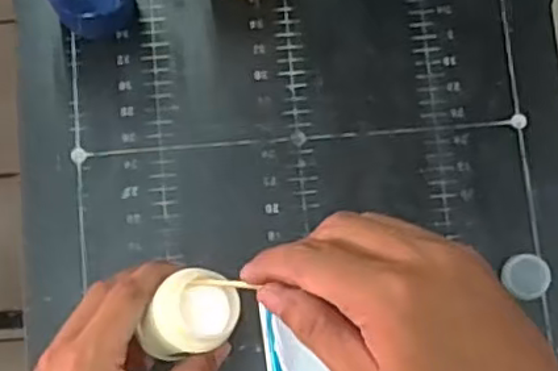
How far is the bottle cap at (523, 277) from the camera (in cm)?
52.5
